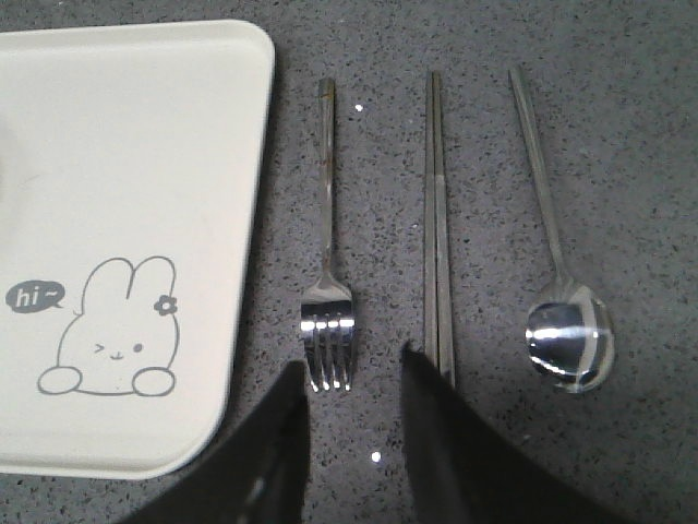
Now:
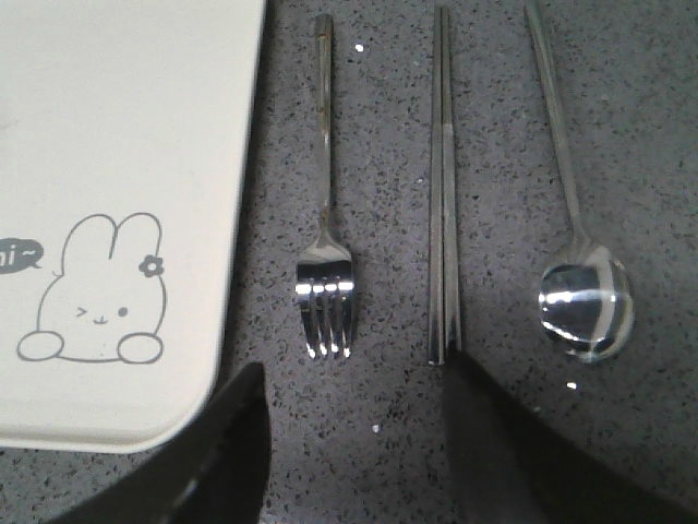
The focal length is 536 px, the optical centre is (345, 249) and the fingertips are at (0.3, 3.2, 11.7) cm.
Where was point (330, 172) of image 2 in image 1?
[332, 218]
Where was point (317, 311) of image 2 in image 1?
[320, 346]
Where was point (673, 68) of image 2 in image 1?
[645, 124]
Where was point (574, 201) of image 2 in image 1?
[556, 244]
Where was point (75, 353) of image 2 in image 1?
[93, 386]
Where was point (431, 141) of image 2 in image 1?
[424, 190]
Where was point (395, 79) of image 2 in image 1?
[391, 135]
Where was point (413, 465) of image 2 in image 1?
[410, 491]
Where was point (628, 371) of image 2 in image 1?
[611, 401]
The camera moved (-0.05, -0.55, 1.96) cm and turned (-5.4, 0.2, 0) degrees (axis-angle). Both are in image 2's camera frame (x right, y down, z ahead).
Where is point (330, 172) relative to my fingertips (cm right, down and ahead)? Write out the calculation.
In image 1: (332, 218)
Lens distortion: small
Without the rotation = (332, 218) rotated by (5.4, -0.2, 0) degrees = (330, 167)
Shift in y = 167 - 172 = -5 px, too small to triangulate
Depth by eye ≈ 25.5 cm
Right of the camera = (x - centre x) * depth / focal length = (330 - 345) * 25.5 / 536 = -0.7 cm
Down from the camera = (y - centre y) * depth / focal length = (172 - 249) * 25.5 / 536 = -3.7 cm
Offset = (right, down, depth) - fingertips = (-0.7, -3.7, 25.5) - (0.3, 3.2, 11.7) = (-1.0, -6.9, 13.8) cm
Between the fingers? no
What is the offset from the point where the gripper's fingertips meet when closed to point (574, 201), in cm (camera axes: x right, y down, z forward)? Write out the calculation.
In image 1: (556, 244)
Lens distortion: small
Without the rotation = (556, 244) rotated by (5.4, -0.2, 0) degrees = (555, 193)
Shift in x = 555 - 574 = -19 px
Pixels from centre = 555 - 345 = 210 px
Depth = (focal length * move right - pixels from centre * move ahead) / shift = (536 * (-0.05) - 210 * 1.96) / (-19) = (-26.8 - 411.6) / (-19) = -438.4 / (-19) = 23.1 cm
Right of the camera = (x - centre x) * depth / focal length = (574 - 345) * 23.1 / 536 = 9.9 cm
Down from the camera = (y - centre y) * depth / focal length = (201 - 249) * 23.1 / 536 = -2.1 cm
Offset = (right, down, depth) - fingertips = (9.9, -2.1, 23.1) - (0.3, 3.2, 11.7) = (9.6, -5.3, 11.4) cm
Between the fingers? no
